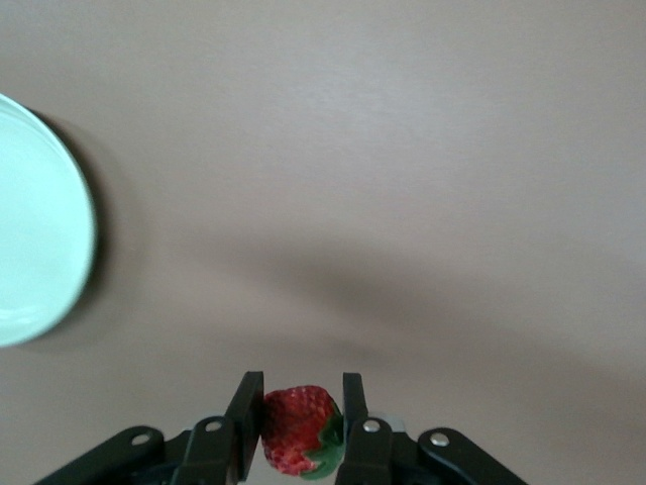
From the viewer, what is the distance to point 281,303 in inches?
12.03

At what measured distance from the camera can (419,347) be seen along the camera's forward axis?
0.992 ft

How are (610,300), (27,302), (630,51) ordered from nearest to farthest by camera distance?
(630,51) < (610,300) < (27,302)

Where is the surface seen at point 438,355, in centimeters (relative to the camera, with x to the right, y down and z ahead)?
(8.7, 8.4, 30.2)

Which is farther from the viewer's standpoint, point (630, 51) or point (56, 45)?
point (56, 45)

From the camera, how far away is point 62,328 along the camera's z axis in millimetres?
325

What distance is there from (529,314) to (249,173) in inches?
9.18

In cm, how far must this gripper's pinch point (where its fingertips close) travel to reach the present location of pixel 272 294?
14.6

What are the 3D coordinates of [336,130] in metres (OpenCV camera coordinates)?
(0.007, -0.083, 0.279)

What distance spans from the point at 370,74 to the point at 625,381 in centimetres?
29.6

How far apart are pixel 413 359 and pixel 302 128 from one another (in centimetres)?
19.3

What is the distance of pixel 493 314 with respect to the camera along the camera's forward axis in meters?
0.293

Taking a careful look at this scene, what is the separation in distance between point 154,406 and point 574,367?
34.0 cm

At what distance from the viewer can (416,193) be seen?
0.282m

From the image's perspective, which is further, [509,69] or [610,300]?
[610,300]

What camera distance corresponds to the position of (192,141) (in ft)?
0.948

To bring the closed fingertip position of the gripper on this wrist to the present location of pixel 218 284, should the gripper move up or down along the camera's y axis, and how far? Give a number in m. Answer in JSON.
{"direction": "up", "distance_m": 0.033}

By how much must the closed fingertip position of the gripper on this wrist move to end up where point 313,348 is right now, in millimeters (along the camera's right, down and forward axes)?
(0, 18, 146)

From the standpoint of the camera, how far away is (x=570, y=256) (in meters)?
0.280

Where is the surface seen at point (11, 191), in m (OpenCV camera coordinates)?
(-0.245, -0.043, 0.302)

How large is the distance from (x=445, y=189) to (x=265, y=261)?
14.3 centimetres

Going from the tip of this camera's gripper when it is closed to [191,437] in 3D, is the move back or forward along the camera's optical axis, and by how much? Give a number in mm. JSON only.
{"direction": "back", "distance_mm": 53}

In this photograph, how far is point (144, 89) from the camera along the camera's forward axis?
11.22 inches

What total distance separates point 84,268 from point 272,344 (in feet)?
0.501

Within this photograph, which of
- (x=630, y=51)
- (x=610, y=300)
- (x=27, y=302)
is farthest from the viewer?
(x=27, y=302)

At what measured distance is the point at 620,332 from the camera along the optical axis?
0.287 metres

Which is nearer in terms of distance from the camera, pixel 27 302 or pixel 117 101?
pixel 117 101
